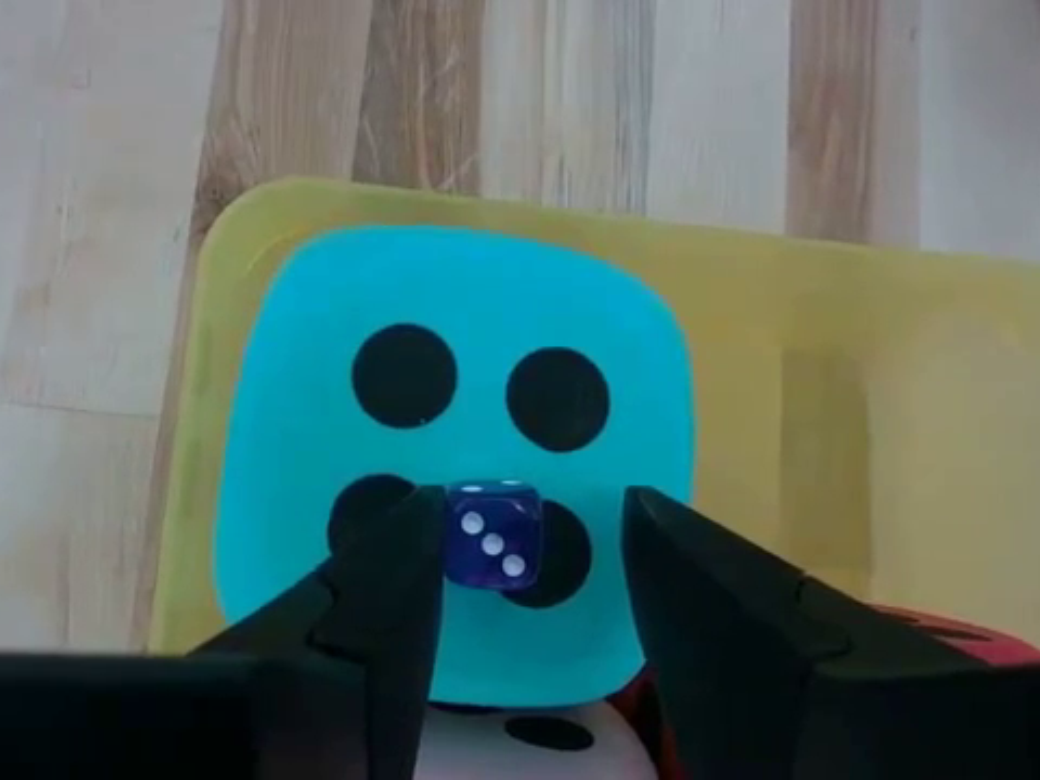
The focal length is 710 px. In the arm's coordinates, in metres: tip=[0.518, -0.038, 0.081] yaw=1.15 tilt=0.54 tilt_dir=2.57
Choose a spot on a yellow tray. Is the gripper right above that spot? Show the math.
Yellow tray: at (908, 378)
Where the gripper would land: (539, 511)
Error right in the image ≈ 0.129 m
Error up in the image ≈ 0.040 m
Image right, in the arm's axes = (cos(yaw), sin(yaw)) = (cos(1.15), sin(1.15)) = (0.408, 0.913)
Image up, in the arm's axes = (-sin(yaw), cos(yaw)) = (-0.913, 0.408)
Move = error right * image right + error up * image up = 0.129 * (0.408, 0.913) + 0.040 * (-0.913, 0.408) = (0.016, 0.134) m
New position = tip + move = (0.518, -0.038) + (0.016, 0.134) = (0.534, 0.096) m
Length of the move = sqrt(0.016^2 + 0.134^2) = 0.135 m
Lined up (within 0.02 m)? 0.135 >= 0.02, so no
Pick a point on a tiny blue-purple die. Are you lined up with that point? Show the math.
Tiny blue-purple die: at (495, 534)
Where the gripper would land: (539, 511)
Error right in the image ≈ -0.007 m
Error up in the image ≈ -0.003 m
Image right, in the arm's axes = (cos(yaw), sin(yaw)) = (cos(1.15), sin(1.15)) = (0.408, 0.913)
Image up, in the arm's axes = (-sin(yaw), cos(yaw)) = (-0.913, 0.408)
Move = error right * image right + error up * image up = -0.007 * (0.408, 0.913) + (-0.003) * (-0.913, 0.408) = (0.000, -0.008) m
New position = tip + move = (0.518, -0.038) + (0.000, -0.008) = (0.518, -0.046) m
Length of the move = sqrt(0.000^2 + (-0.008)^2) = 0.008 m
Lined up (within 0.02 m)? 0.008 < 0.02, so yes
